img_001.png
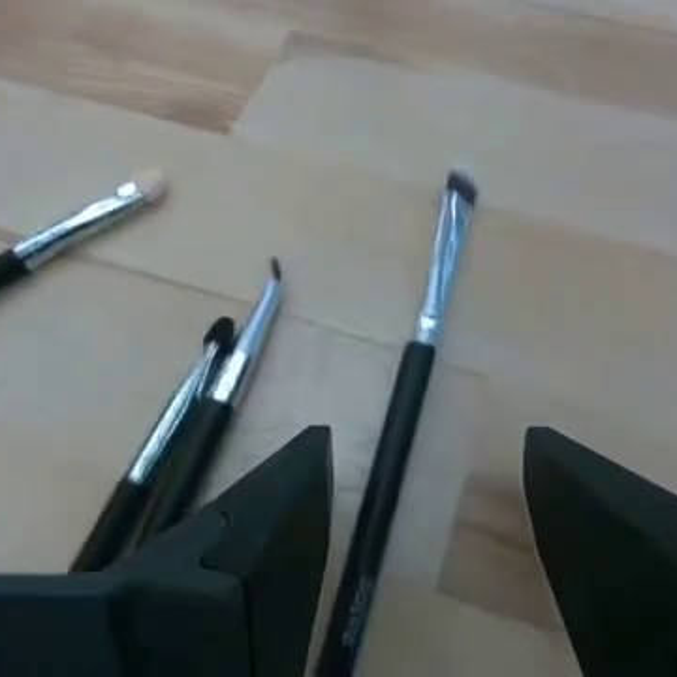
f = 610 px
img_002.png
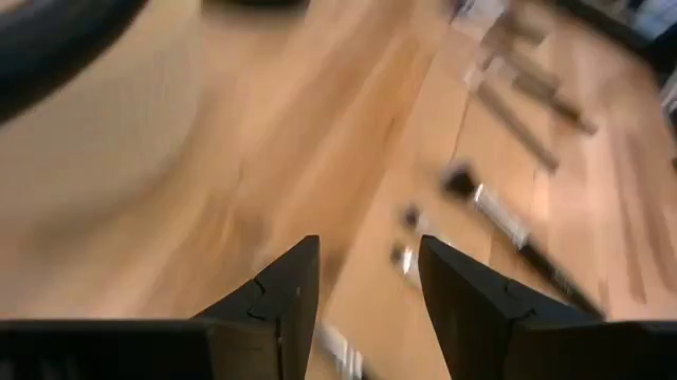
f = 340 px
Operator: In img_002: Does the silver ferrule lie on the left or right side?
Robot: right
